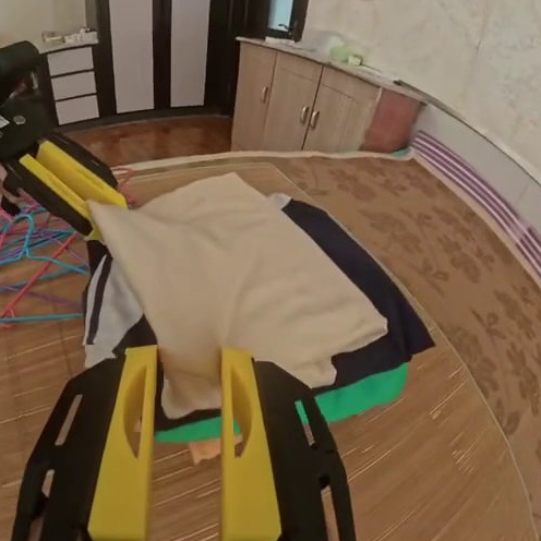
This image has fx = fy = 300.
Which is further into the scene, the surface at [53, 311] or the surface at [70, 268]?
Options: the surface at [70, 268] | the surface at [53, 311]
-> the surface at [70, 268]
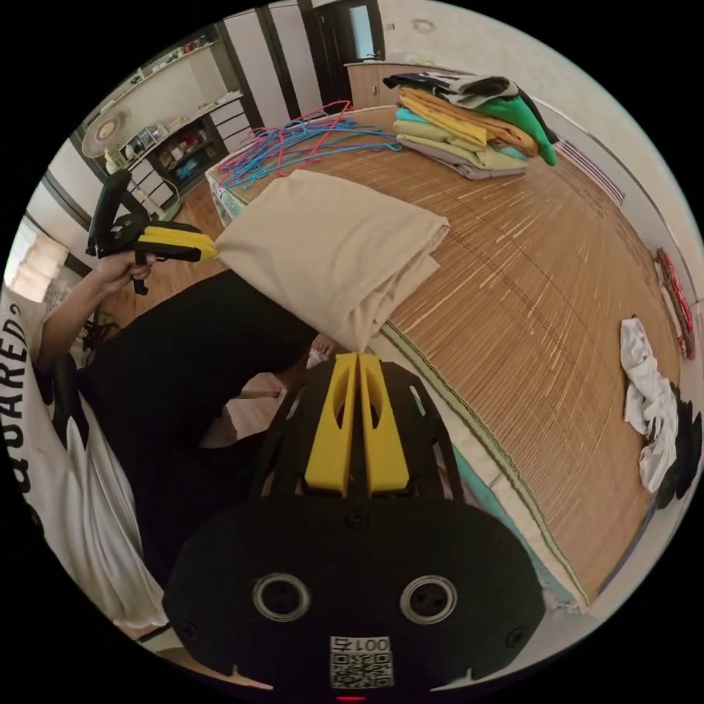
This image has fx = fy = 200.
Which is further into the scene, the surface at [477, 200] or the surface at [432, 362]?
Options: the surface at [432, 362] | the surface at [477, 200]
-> the surface at [477, 200]
